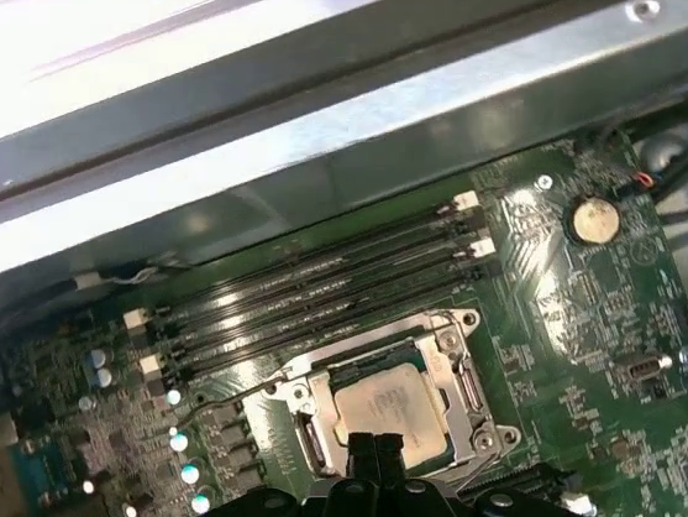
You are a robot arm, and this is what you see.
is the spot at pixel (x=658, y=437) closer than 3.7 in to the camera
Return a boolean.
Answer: false
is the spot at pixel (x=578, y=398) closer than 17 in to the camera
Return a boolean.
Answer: true
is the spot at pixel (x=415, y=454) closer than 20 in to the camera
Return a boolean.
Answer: true
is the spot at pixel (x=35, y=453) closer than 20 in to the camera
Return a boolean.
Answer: true
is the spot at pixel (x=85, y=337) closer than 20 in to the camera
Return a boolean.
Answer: true
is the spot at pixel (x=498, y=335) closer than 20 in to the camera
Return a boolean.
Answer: true
